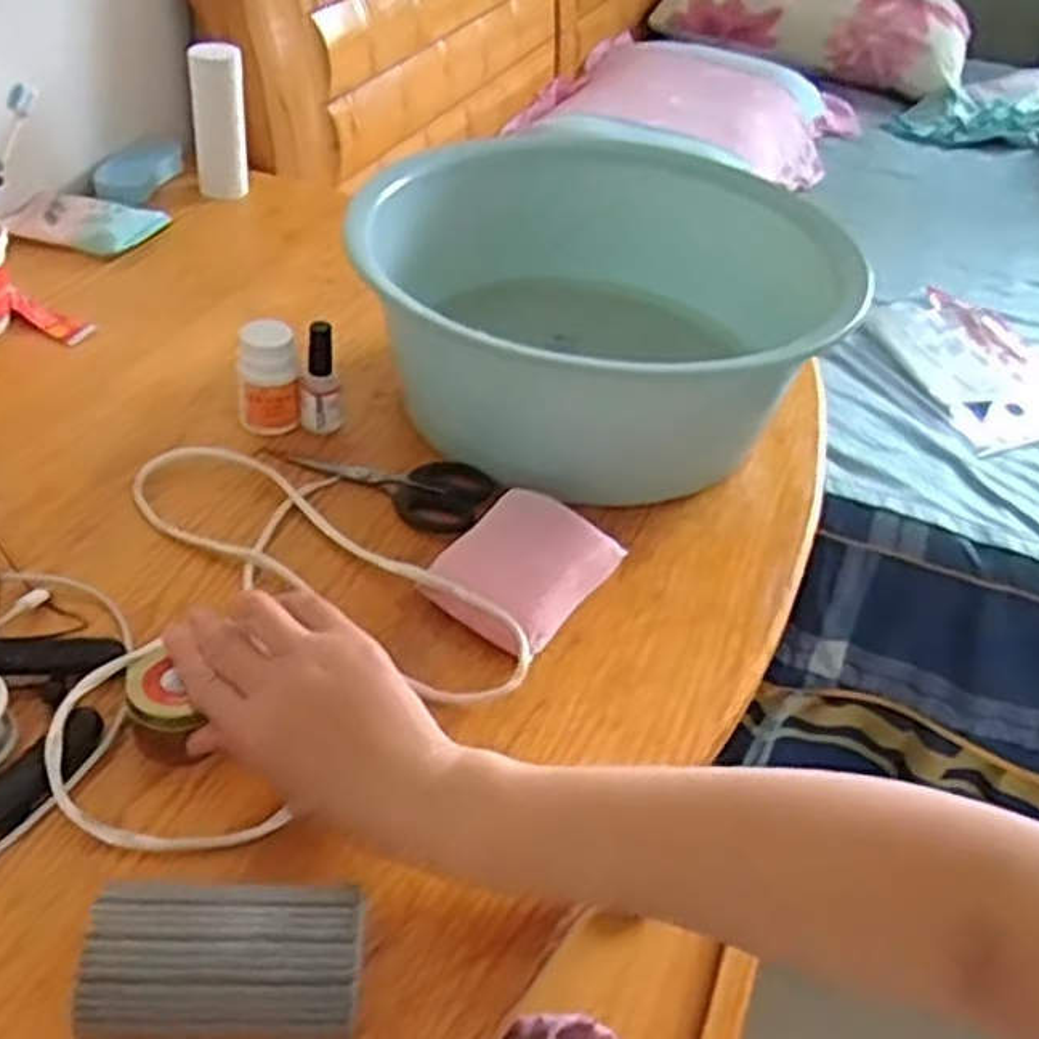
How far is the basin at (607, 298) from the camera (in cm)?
79.1
